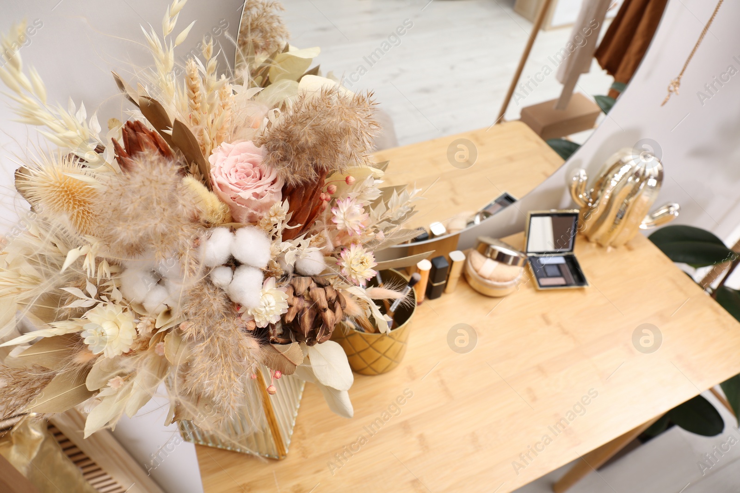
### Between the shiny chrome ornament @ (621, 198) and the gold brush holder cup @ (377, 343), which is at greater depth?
The shiny chrome ornament.

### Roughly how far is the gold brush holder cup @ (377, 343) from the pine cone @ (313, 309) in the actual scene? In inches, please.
~6.7 inches.

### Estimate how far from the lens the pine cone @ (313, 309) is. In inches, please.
~14.1 inches.

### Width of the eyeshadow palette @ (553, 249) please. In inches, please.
~2.4 inches.

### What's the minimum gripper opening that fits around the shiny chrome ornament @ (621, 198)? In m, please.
~0.130 metres.

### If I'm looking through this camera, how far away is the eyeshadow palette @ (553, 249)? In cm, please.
~67.4 centimetres.

